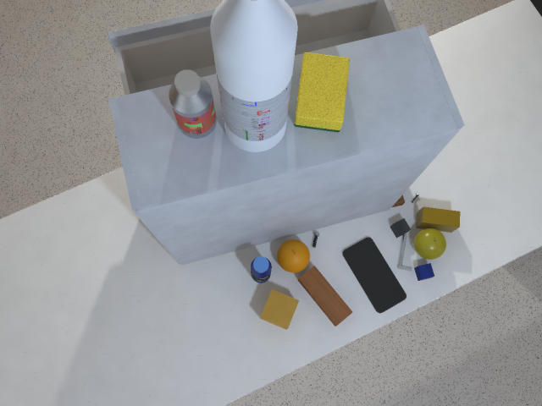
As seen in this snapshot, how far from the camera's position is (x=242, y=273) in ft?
3.792

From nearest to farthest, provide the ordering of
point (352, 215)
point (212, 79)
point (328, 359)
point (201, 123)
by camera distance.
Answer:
point (201, 123) → point (212, 79) → point (352, 215) → point (328, 359)

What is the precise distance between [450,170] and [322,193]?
46.0 centimetres

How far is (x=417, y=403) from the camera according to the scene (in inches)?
77.02

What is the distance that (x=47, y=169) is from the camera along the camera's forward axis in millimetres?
2169

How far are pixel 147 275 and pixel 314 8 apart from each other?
63.7 centimetres

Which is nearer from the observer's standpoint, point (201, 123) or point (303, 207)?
point (201, 123)

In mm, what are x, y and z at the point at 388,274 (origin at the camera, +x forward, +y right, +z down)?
(1154, 250, 152)

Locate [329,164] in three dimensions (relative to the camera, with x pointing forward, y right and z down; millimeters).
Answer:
(767, 83, -55)

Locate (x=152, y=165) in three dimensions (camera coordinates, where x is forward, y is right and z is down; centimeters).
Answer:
(74.8, -16.3, -5.2)

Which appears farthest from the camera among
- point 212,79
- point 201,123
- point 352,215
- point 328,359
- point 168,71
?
point 328,359

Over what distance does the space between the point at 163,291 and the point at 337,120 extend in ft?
1.955

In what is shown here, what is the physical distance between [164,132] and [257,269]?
380mm

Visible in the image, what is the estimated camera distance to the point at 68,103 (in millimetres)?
2249

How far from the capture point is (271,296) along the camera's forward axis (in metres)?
1.085

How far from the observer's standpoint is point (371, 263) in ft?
3.805

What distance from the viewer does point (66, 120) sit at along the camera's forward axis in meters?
2.228

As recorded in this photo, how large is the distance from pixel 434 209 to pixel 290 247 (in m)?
0.321

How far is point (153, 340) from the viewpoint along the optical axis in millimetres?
1114

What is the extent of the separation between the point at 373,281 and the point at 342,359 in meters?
0.938

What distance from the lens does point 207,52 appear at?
0.907 m

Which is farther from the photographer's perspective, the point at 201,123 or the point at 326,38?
the point at 326,38

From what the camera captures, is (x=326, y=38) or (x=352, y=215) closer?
(x=326, y=38)
